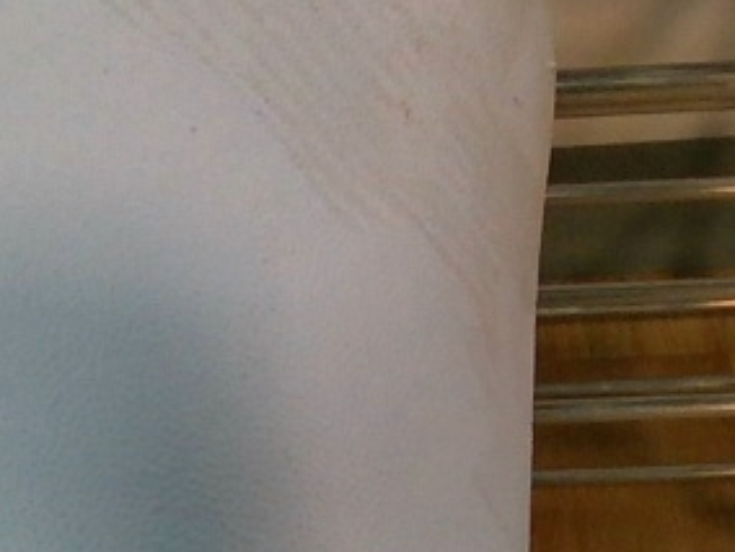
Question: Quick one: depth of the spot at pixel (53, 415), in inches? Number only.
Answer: 2.7

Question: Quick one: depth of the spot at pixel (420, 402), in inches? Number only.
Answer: 2.9

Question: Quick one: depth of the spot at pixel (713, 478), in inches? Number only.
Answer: 22.4

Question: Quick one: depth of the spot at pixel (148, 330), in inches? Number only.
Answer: 2.8

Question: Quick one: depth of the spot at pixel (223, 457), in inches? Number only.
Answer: 2.7

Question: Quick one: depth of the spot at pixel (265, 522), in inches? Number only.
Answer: 2.7

